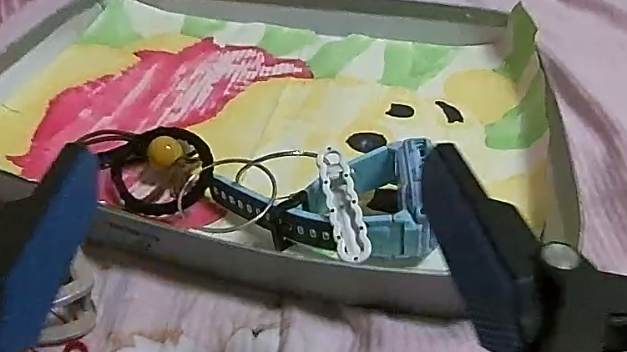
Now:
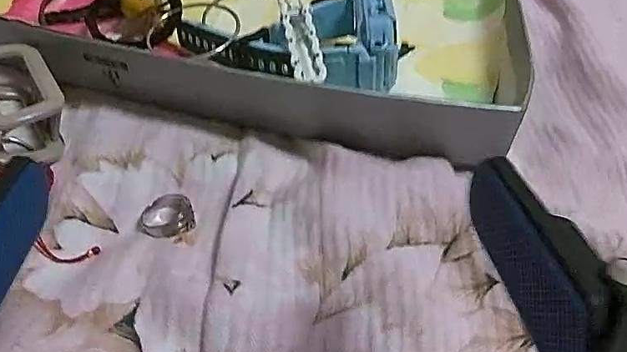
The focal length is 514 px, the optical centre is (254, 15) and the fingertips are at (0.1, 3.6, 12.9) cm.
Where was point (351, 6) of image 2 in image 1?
[392, 160]
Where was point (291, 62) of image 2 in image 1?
[334, 234]
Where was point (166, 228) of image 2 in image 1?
out of view
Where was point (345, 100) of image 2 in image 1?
[392, 279]
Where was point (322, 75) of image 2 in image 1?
[367, 250]
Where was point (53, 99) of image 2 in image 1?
[84, 278]
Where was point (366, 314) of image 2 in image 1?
out of view
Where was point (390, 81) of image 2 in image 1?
[436, 242]
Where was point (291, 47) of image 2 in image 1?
[333, 217]
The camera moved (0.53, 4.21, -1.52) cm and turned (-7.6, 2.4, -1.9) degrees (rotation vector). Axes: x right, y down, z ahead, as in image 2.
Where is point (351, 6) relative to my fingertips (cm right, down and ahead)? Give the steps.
Match in image 1: (392, 160)
Lens distortion: too large to triangulate
Depth by eye ≈ 25.6 cm
Right of the camera = (x − centre x) × depth / focal length = (351 − 254) × 25.6 / 514 = 4.8 cm
Down from the camera = (y − centre y) × depth / focal length = (6 − 15) × 25.6 / 514 = -0.4 cm
From the fingertips = (right, down, depth) − fingertips = (4.8, -0.4, 25.6) − (0.1, 3.6, 12.9) = (4.7, -4.0, 12.7) cm
Between the fingers? no
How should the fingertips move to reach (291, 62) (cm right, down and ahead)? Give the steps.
Match in image 1: (334, 234)
Lens distortion: too large to triangulate
Depth by eye ≈ 22.1 cm
Right of the camera = (x − centre x) × depth / focal length = (291 − 254) × 22.1 / 514 = 1.6 cm
Down from the camera = (y − centre y) × depth / focal length = (62 − 15) × 22.1 / 514 = 2.0 cm
From the fingertips = (right, down, depth) − fingertips = (1.6, 2.0, 22.1) − (0.1, 3.6, 12.9) = (1.5, -1.6, 9.2) cm
Between the fingers? no
